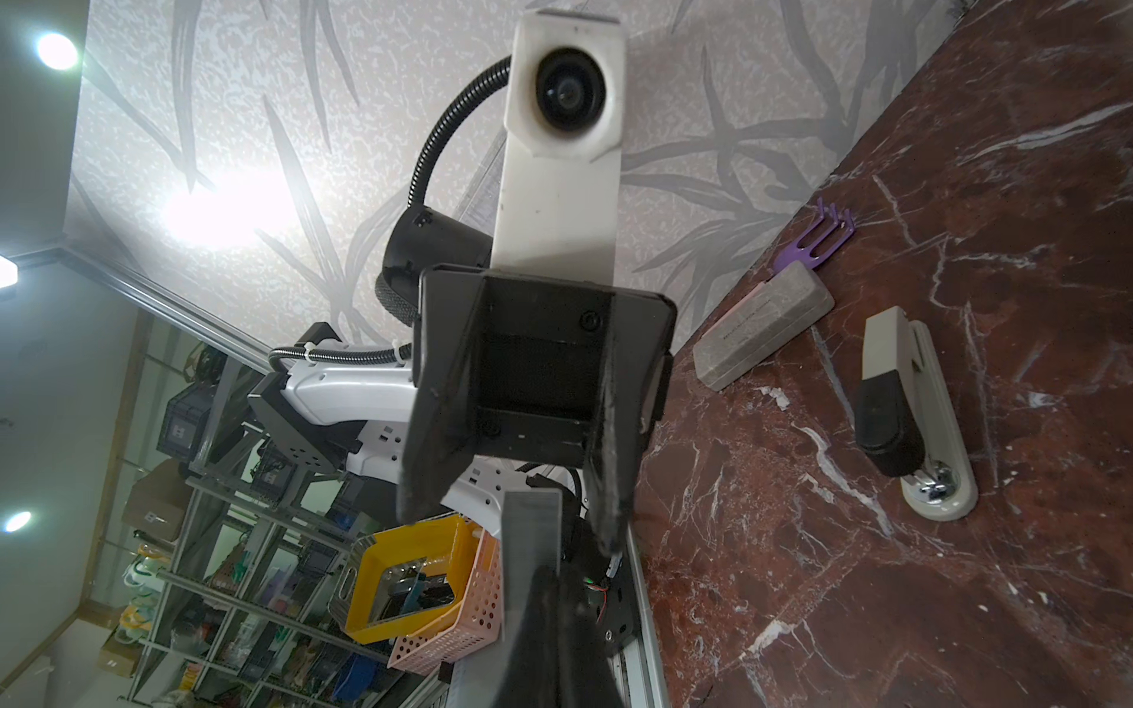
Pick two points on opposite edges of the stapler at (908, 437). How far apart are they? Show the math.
True span ~ 14.9 cm
Endpoints: (871, 316), (934, 519)
Span in the image = sqrt((934 - 871)**2 + (519 - 316)**2) = 213 px
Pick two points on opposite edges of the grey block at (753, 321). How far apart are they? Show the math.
True span ~ 7.1 cm
Endpoints: (739, 302), (775, 350)
Span in the image = sqrt((775 - 739)**2 + (350 - 302)**2) = 60 px
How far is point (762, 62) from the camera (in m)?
0.558
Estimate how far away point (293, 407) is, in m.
0.345
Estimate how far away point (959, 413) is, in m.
0.278
